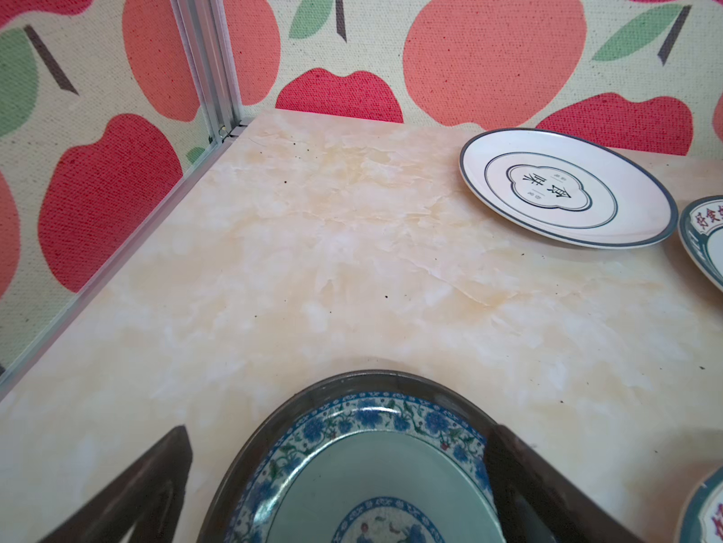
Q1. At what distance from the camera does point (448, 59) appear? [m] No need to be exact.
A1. 0.36

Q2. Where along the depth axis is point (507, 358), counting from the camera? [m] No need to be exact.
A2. 0.20

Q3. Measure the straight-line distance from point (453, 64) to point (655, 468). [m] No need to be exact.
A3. 0.38

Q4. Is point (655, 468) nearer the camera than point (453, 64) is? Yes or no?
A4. Yes

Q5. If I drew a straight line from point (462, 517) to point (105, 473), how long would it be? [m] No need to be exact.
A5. 0.17

